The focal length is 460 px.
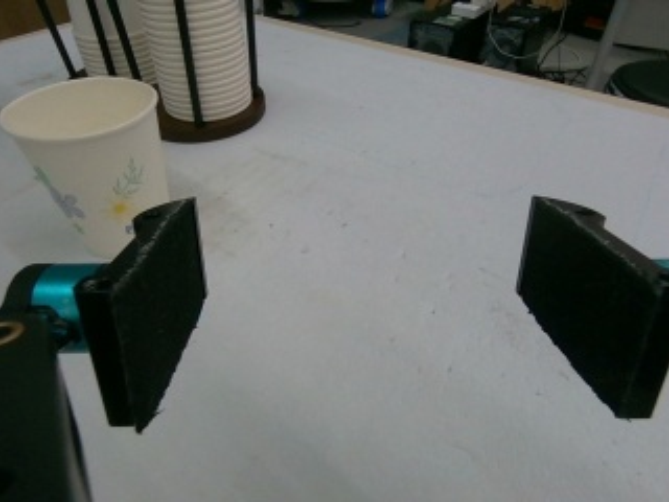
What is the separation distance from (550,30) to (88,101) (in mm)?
1956

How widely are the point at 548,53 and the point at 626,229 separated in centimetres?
187.7

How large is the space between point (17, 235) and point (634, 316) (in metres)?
0.311

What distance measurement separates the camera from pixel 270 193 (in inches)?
11.89

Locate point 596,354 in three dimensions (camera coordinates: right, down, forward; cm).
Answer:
(4.8, 1.9, 8.4)

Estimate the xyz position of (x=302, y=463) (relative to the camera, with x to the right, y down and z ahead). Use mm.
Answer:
(-12, 81, 173)

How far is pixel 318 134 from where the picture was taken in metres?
0.361

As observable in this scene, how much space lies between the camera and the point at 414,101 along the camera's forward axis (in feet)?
1.332

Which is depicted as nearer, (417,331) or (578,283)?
(578,283)

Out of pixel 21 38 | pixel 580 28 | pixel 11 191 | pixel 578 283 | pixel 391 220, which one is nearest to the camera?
pixel 578 283

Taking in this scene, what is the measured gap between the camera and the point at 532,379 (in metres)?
0.200

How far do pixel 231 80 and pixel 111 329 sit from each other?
1.036 ft

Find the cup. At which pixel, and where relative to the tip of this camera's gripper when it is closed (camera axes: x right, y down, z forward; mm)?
(86,157), offset (-120, -49, 92)

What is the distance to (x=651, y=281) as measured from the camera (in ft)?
0.235

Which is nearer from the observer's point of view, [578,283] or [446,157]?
[578,283]

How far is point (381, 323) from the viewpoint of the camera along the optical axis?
223 millimetres

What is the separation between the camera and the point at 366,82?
1.435 feet

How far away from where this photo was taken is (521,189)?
0.307 m
